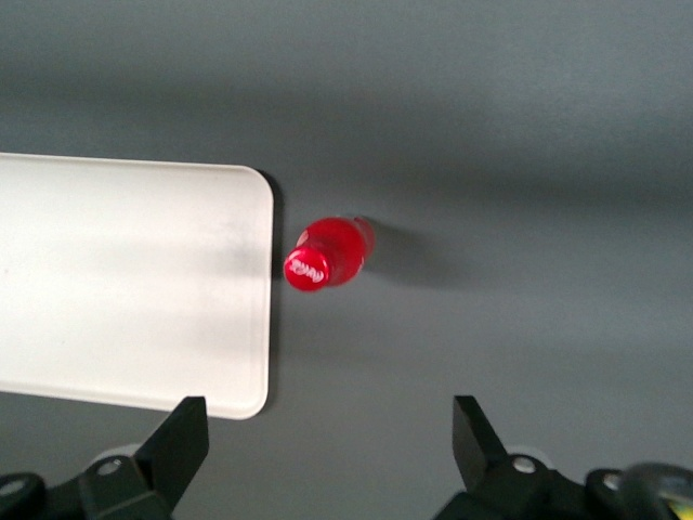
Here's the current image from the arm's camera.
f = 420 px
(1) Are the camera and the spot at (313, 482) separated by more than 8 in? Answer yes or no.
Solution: yes
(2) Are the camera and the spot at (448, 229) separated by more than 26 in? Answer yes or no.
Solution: no
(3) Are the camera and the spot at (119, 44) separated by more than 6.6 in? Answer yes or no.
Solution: yes
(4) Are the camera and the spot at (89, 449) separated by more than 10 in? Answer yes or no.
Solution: yes
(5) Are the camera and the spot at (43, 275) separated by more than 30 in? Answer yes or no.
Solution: no
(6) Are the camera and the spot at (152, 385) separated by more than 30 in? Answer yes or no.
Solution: no
